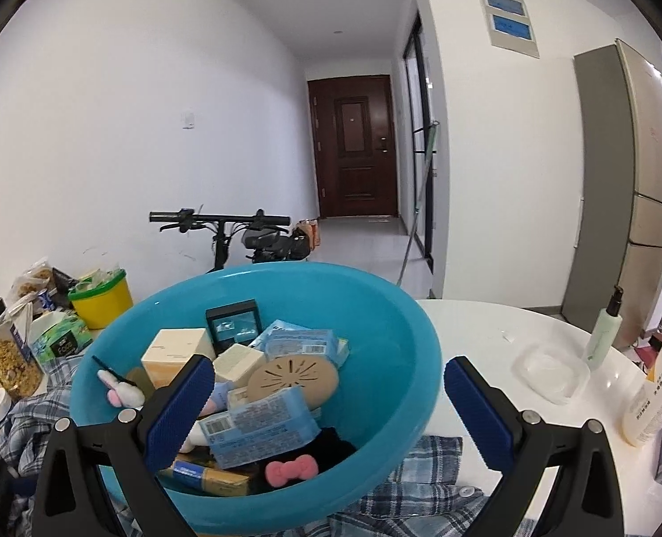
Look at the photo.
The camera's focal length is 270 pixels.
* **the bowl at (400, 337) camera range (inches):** 9
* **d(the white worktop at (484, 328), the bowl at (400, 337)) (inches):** 8
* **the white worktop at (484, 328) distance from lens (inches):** 14
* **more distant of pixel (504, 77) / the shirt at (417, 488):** pixel (504, 77)
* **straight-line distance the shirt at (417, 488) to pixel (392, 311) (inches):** 7
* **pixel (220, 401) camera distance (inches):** 9
